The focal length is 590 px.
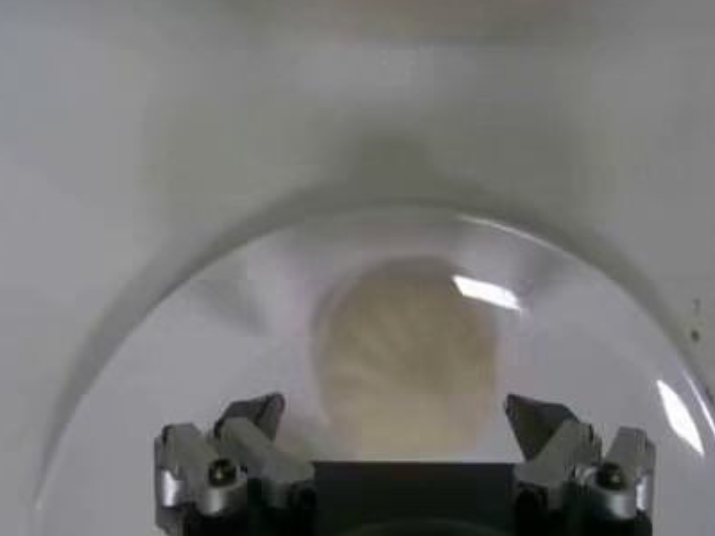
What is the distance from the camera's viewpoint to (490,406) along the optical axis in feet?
0.86

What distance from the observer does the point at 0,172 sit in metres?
0.25

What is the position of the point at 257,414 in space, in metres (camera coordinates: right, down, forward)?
(-0.033, 0.048, 0.194)

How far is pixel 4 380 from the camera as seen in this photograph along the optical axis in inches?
9.76

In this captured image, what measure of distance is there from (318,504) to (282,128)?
171 mm

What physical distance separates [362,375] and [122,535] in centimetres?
12.0

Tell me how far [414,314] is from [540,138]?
10.5 centimetres

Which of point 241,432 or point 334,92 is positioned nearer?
point 241,432

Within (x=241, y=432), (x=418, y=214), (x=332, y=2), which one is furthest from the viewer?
(x=332, y=2)

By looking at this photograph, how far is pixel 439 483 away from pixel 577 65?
21.6 centimetres

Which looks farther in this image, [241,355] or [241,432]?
[241,355]

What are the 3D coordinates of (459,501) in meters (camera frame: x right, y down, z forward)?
(0.026, 0.059, 0.149)

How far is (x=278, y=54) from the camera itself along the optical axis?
0.27m

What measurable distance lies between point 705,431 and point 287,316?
0.20 metres

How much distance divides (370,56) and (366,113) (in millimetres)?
27

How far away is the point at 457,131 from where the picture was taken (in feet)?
0.89

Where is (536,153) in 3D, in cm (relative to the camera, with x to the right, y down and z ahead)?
(8.5, -5.4, 27.6)

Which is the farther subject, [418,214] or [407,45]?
[407,45]

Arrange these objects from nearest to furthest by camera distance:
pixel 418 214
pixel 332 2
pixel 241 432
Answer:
pixel 241 432, pixel 418 214, pixel 332 2

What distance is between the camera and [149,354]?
242 millimetres

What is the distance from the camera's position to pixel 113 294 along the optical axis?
254 millimetres

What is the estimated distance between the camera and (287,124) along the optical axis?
26.4cm

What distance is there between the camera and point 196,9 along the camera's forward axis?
0.863ft
